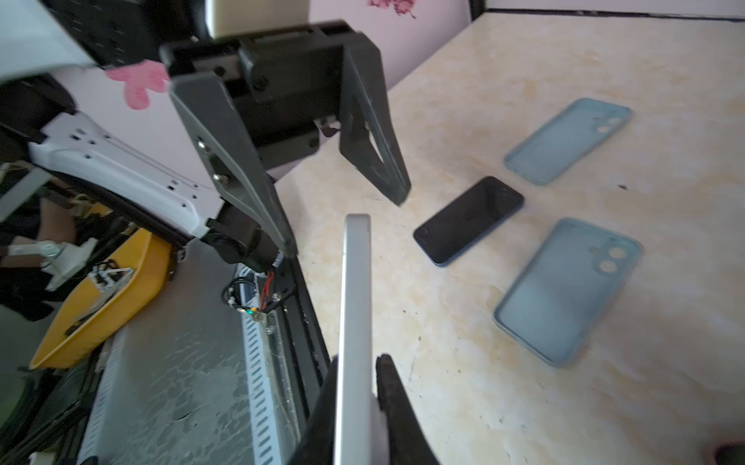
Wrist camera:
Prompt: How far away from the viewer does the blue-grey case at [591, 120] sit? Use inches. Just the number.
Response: 14.5

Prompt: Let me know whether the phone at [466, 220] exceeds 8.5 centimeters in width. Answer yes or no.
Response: No

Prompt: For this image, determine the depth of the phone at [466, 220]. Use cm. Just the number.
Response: 36.7

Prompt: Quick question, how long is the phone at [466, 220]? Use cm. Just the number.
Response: 14.6

